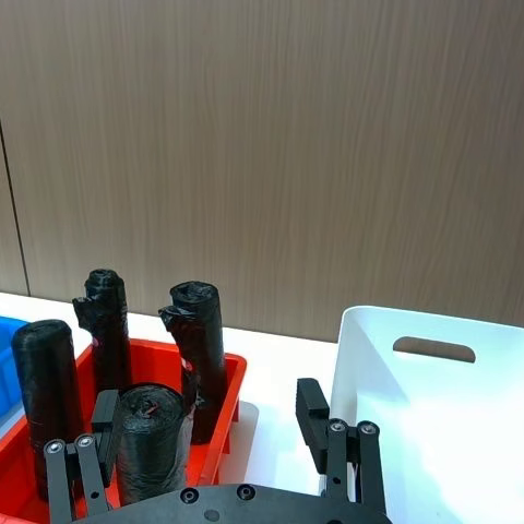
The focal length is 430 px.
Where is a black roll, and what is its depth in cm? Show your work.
Location: (42, 344)
Opposite edges: (25, 413), (79, 404)
Size in pixels = √((79 − 25)² + (413 − 404)²) = 55 px
Actual size ≈ 4.1 cm
Depth = focal length × actual size ÷ size in pixels = 430 × 4.1 ÷ 55 = 32.1 cm
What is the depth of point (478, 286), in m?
0.530
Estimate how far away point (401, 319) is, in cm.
45.5
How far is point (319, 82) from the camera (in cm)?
50.4
